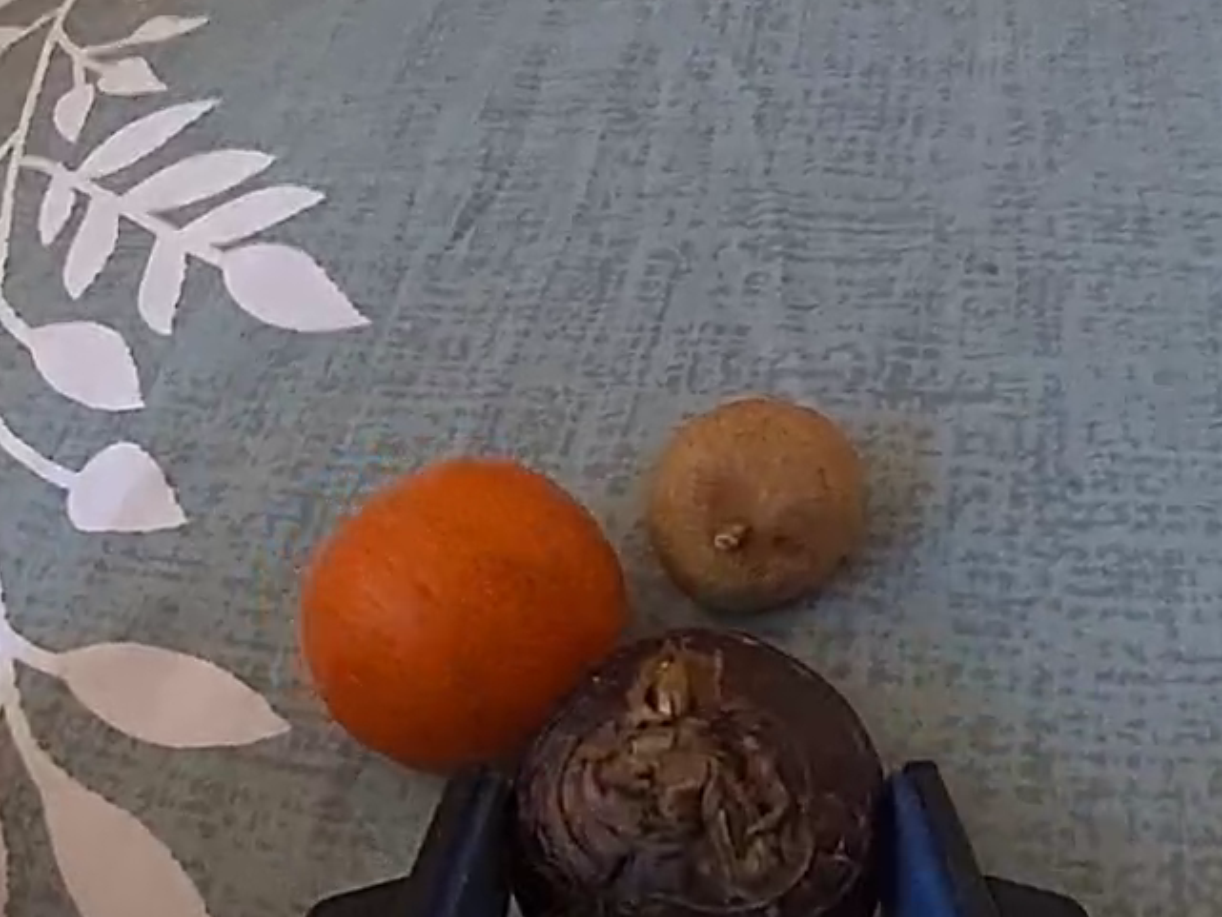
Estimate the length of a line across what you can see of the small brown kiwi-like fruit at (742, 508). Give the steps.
Actual size ≈ 2.8 cm
Edge pixels: (643, 508), (870, 508)
Size in pixels = 870 − 643 = 227 px
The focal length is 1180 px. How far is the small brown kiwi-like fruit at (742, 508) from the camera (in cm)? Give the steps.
Distance from the camera = focal length × actual size ÷ size in pixels = 1180 × 2.8 ÷ 227 = 14.6 cm
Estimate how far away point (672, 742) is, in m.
0.11
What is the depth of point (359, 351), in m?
0.20
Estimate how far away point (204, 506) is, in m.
0.18
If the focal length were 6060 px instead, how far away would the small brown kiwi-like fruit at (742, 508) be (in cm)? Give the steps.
Distance from the camera = focal length × actual size ÷ size in pixels = 6060 × 2.8 ÷ 227 = 74.7 cm
